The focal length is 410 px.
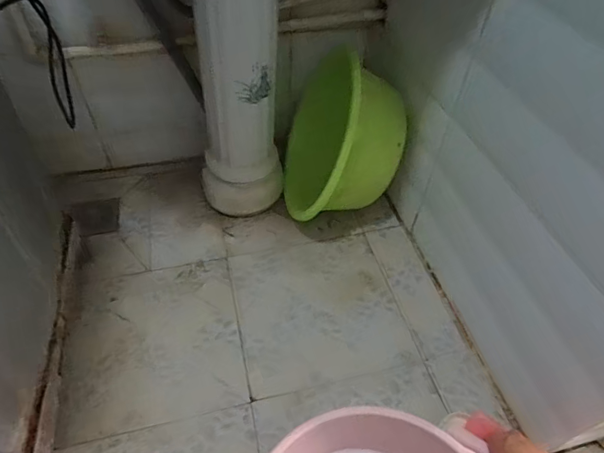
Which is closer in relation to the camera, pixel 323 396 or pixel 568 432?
pixel 568 432

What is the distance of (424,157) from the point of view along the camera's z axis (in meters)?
0.80

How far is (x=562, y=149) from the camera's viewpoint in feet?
1.59

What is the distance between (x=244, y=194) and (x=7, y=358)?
1.683ft

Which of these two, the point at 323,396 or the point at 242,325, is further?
the point at 242,325

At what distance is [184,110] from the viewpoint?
1.02 m

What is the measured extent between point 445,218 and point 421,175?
10.2 centimetres

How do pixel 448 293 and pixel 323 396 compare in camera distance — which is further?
pixel 448 293

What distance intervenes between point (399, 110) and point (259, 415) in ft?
1.95

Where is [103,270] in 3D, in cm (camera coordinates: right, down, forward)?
(-40.6, 9.0, 84.6)

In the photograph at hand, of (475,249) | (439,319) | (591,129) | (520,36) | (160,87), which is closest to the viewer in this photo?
(591,129)

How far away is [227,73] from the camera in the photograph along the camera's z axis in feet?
2.27

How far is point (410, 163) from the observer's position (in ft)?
2.78

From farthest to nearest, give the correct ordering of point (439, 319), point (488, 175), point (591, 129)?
1. point (439, 319)
2. point (488, 175)
3. point (591, 129)

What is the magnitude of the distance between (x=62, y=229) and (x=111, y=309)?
0.558 ft

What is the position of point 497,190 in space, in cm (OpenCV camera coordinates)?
(29.6, -5.5, 62.5)

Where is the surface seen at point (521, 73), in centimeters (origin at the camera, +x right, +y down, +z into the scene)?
(27.6, -19.3, 52.0)

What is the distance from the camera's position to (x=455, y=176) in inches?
28.41

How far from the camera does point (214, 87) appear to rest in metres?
0.72

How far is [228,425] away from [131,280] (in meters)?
0.35

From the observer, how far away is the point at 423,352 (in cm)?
73.6

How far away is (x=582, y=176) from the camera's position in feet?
1.55

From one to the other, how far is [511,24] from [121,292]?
2.534 feet
